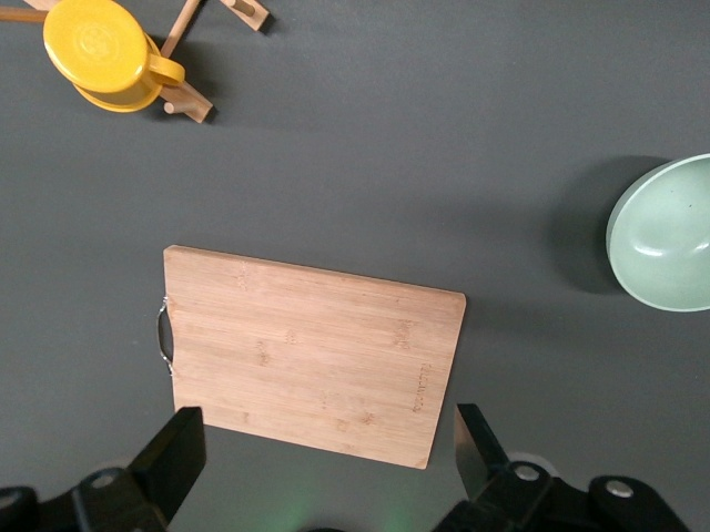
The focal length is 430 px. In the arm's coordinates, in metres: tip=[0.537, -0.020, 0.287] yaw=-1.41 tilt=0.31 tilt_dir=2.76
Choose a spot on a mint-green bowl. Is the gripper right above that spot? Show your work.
Mint-green bowl: at (666, 233)
Spot straight below the gripper: (393, 233)
Offset right in the image ≈ 0.250 m
Offset up in the image ≈ 0.009 m
Image right, in the arm's axes = (cos(yaw), sin(yaw)) = (cos(-1.41), sin(-1.41)) = (0.160, -0.987)
Image up, in the arm's axes = (-sin(yaw), cos(yaw)) = (0.987, 0.160)
Move = offset right · image right + offset up · image up = 0.250 · (0.160, -0.987) + 0.009 · (0.987, 0.160) = (0.049, -0.245) m
New position = tip + move = (0.537, -0.020) + (0.049, -0.245) = (0.586, -0.265) m
Distance to move = √(0.049² + (-0.245)²) = 0.250 m
Lined up (within 0.02 m)? 0.250 ≥ 0.02, so no
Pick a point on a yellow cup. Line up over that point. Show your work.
Yellow cup: at (105, 55)
Spot straight below the gripper: (393, 233)
Offset right in the image ≈ -0.205 m
Offset up in the image ≈ 0.159 m
Image right, in the arm's axes = (cos(yaw), sin(yaw)) = (cos(-1.41), sin(-1.41)) = (0.160, -0.987)
Image up, in the arm's axes = (-sin(yaw), cos(yaw)) = (0.987, 0.160)
Move = offset right · image right + offset up · image up = -0.205 · (0.160, -0.987) + 0.159 · (0.987, 0.160) = (0.124, 0.228) m
New position = tip + move = (0.537, -0.020) + (0.124, 0.228) = (0.661, 0.208) m
Distance to move = √(0.124² + 0.228²) = 0.260 m
Lined up before the move (within 0.02 m)? 0.260 ≥ 0.02, so no
